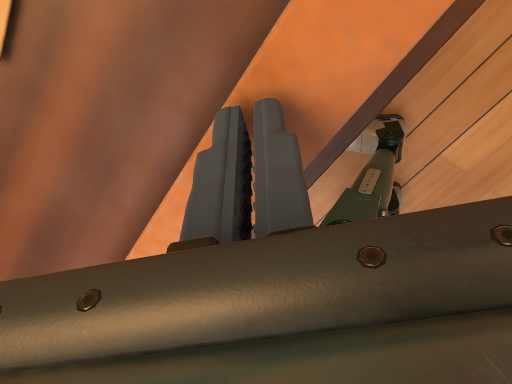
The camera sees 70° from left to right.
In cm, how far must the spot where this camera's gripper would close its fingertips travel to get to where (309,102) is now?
2.7

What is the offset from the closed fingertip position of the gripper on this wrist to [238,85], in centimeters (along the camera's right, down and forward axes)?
(-0.6, -1.7, 0.2)

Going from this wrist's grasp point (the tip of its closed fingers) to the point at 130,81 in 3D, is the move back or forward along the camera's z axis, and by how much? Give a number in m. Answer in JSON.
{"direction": "forward", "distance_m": 0.019}

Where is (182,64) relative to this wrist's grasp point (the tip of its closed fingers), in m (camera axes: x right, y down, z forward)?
(-0.032, -0.029, 0.014)

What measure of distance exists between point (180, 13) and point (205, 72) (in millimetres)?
26

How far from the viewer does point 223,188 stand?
104 millimetres

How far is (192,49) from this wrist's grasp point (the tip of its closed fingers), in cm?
4.4

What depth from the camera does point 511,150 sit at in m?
1.11

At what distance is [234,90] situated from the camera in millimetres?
154

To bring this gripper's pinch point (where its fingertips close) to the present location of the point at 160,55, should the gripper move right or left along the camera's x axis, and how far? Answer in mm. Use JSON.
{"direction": "left", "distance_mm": 41}

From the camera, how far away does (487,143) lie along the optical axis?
3.600 ft

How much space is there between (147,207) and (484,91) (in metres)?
1.07

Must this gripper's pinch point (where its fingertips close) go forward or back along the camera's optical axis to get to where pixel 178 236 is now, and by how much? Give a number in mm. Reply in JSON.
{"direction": "forward", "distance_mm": 57}

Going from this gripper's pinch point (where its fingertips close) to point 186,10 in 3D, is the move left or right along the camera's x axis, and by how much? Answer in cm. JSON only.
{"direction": "left", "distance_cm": 2.7}

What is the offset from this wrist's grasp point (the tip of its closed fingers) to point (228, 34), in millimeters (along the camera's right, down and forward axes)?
(-10, -39, 6)

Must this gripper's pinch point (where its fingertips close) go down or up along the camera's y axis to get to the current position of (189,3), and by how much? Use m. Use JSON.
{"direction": "up", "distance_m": 0.049}

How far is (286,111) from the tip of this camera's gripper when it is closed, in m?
0.02

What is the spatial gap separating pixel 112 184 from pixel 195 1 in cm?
10.9

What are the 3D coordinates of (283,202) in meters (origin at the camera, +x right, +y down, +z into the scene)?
(0.007, 0.003, 0.093)

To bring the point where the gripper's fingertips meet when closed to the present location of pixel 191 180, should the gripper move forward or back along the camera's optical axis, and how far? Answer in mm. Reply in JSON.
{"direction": "forward", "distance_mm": 32}
